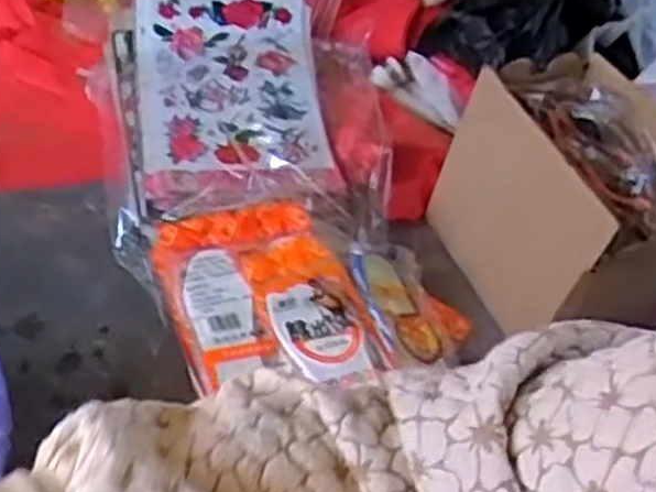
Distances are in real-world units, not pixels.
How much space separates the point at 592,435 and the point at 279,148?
2.099ft

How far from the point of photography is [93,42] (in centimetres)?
97.9

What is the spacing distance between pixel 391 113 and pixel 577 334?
670mm

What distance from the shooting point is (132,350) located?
728mm

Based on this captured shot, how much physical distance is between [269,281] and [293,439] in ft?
1.520

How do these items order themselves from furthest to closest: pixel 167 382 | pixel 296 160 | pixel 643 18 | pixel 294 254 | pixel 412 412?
pixel 643 18 → pixel 296 160 → pixel 294 254 → pixel 167 382 → pixel 412 412

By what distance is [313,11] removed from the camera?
1009 mm

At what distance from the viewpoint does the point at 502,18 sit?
1004mm

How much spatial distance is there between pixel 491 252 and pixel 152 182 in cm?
31.5

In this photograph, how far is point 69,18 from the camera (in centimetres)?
98.6

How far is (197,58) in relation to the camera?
36.70 inches

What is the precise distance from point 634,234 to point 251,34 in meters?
0.444

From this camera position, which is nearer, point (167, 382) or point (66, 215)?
point (167, 382)

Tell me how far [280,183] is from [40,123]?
282 mm

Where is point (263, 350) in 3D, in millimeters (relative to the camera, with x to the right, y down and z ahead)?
(-53, 85, 705)

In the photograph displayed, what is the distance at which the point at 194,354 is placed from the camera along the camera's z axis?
27.83 inches

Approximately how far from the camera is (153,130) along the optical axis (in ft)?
2.811

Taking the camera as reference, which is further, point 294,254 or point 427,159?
point 427,159

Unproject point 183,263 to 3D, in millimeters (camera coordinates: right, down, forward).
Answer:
(-129, 15, 768)

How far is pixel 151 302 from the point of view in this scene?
75.7cm

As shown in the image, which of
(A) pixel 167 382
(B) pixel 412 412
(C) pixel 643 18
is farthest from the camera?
(C) pixel 643 18

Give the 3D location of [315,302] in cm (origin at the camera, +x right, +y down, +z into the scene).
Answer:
(-1.2, 4.8, 74.6)

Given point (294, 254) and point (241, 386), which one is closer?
point (241, 386)
